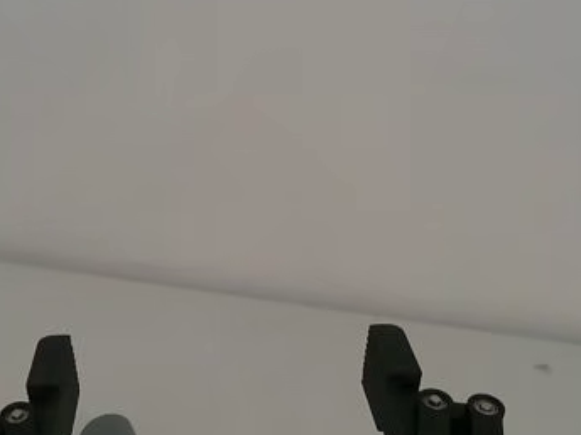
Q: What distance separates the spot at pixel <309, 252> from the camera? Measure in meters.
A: 0.466 m
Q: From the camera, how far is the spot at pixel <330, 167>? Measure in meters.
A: 0.437 m
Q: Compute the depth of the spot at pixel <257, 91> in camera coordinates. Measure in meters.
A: 0.417 m
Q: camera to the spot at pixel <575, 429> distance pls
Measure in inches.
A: 15.7 in
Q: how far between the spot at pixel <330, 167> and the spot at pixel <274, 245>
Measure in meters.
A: 0.068 m
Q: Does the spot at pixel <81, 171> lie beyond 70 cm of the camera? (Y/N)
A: N
